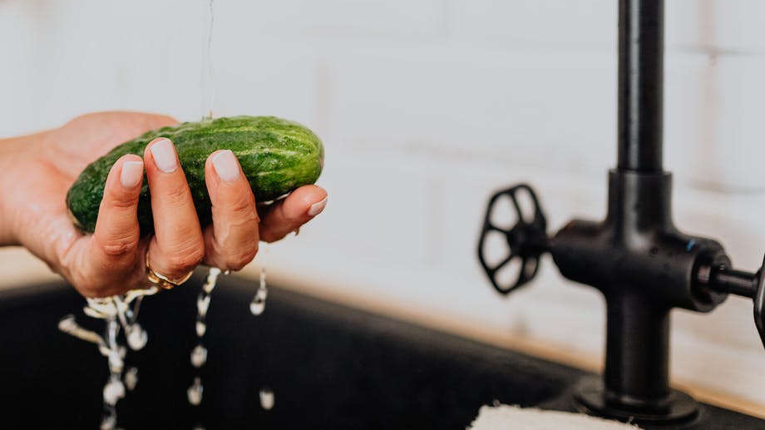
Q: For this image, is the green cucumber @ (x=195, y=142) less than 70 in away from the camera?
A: Yes.
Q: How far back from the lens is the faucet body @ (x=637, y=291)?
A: Somewhere near 28.7 in.
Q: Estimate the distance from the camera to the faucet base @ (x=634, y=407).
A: 29.1 in or so.
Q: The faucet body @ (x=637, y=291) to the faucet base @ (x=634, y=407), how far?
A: 2.5 in
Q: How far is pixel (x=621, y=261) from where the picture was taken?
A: Around 28.8 in.
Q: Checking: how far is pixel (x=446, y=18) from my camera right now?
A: About 36.7 in.
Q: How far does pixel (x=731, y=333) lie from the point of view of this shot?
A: That's 31.6 in.
